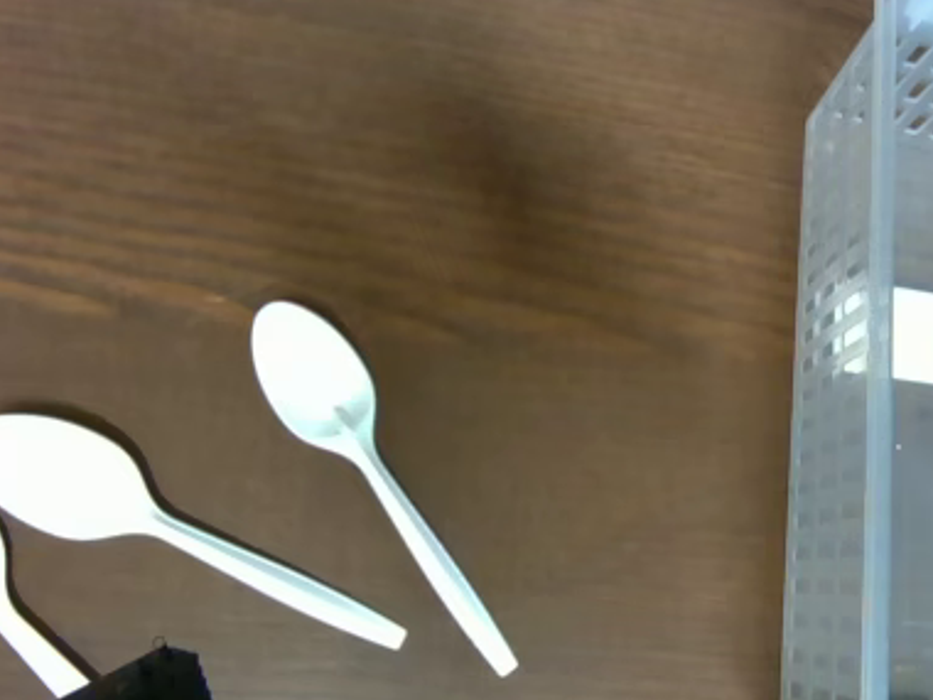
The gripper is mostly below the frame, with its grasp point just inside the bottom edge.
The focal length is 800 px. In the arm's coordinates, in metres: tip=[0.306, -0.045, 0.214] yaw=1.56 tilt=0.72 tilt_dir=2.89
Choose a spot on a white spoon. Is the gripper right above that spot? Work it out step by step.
White spoon: pixel (313, 374)
Where the gripper would land: (447, 631)
Error right in the image ~ -0.058 m
Error up in the image ~ 0.097 m
Image right, in the arm's axes = (cos(yaw), sin(yaw)) = (cos(1.56), sin(1.56)) = (0.011, 1.000)
Image up, in the arm's axes = (-sin(yaw), cos(yaw)) = (-1.000, 0.011)
Move = error right * image right + error up * image up = -0.058 * (0.011, 1.000) + 0.097 * (-1.000, 0.011) = (-0.098, -0.057) m
Target = tip + move = (0.306, -0.045) + (-0.098, -0.057) = (0.208, -0.102) m
Length of the move = sqrt((-0.098)**2 + (-0.057)**2) = 0.113 m
Lined up (within 0.02 m)? 0.113 >= 0.02, so no
